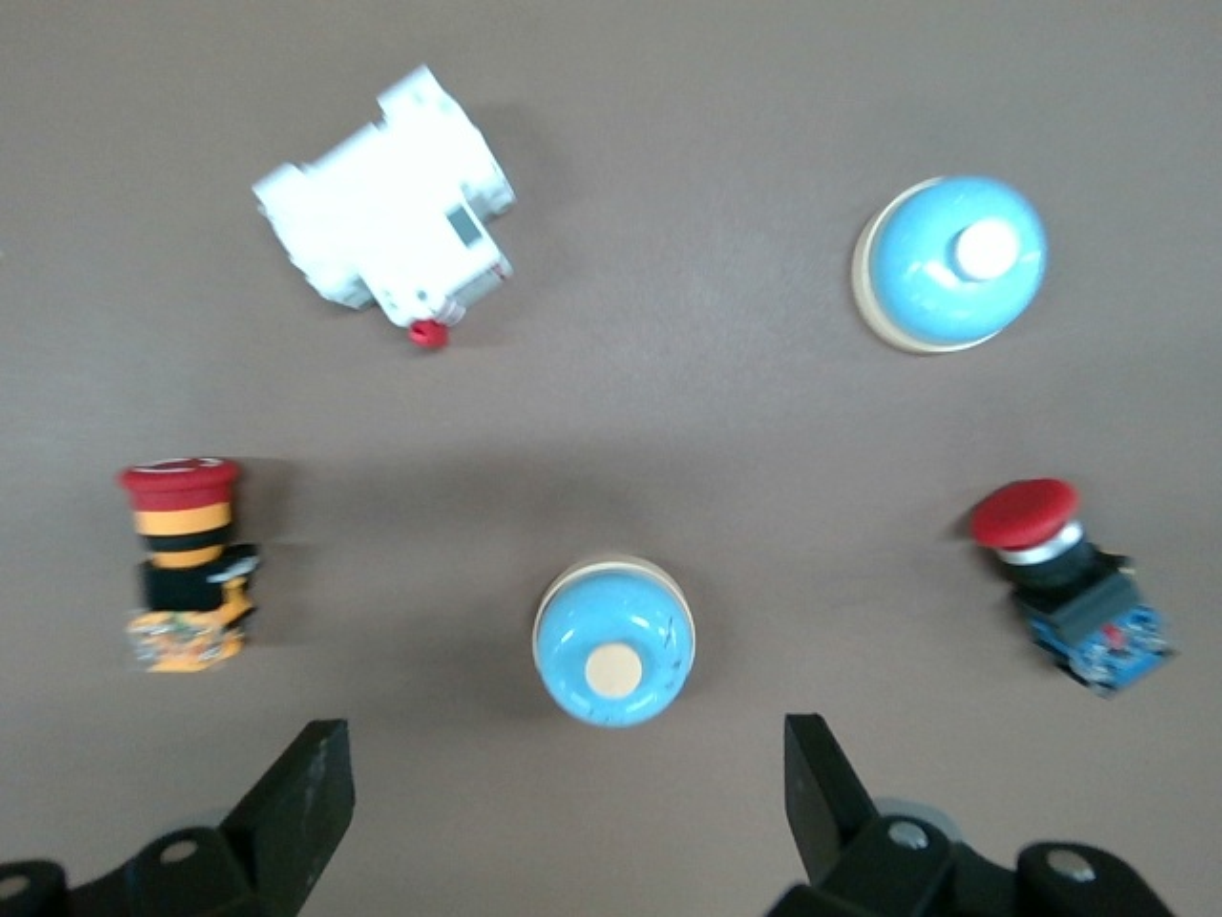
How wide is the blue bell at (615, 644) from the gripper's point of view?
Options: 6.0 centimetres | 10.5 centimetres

6.0 centimetres

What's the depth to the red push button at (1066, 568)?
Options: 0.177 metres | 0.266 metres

0.266 metres

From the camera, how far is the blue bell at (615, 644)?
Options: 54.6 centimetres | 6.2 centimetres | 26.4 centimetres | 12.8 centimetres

26.4 centimetres

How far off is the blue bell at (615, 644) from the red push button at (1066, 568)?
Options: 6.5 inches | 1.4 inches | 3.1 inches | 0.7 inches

6.5 inches

